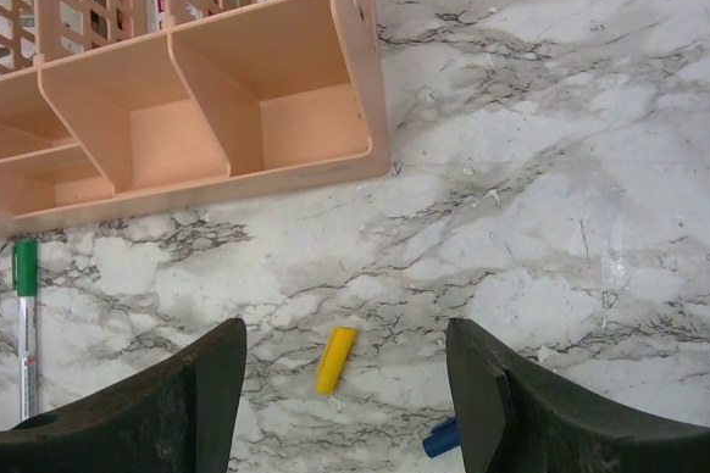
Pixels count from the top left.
Were the green cap seen at [26, 249] swapped with the yellow cap seen at [343, 337], would the green cap seen at [26, 249] move toward the right side of the frame?
Answer:
yes
To correct an aim that landed on the yellow cap seen at [343, 337] when the green cap seen at [26, 249] was the target, which way in the image should it move, left or right?
Answer:
left
